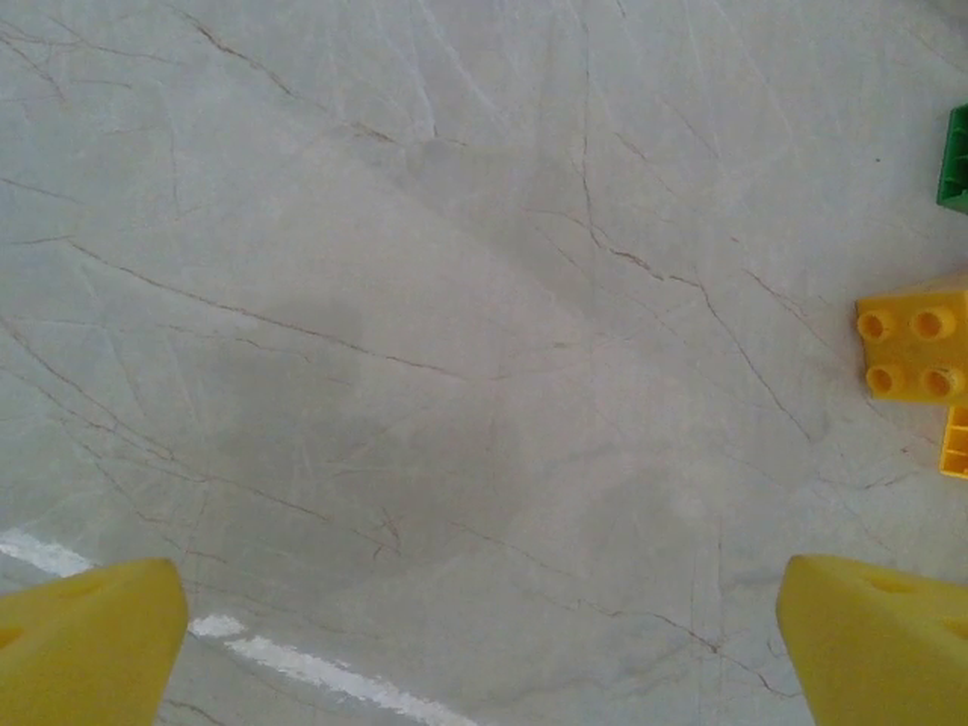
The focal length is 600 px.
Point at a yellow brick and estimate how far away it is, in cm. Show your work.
Position in the image: (911, 345)
Opposite edges: (911, 292), (911, 401)
Size in the image = 401 - 292 = 109 px
True size ≈ 3.1 cm
Distance from the camera = focal length * true size / size in the image = 600 * 3.1 / 109 = 17.1 cm
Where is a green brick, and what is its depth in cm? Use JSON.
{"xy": [953, 159], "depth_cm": 18.5}
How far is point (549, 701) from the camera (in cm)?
15.3
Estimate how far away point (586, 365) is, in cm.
15.4
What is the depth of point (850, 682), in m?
0.077
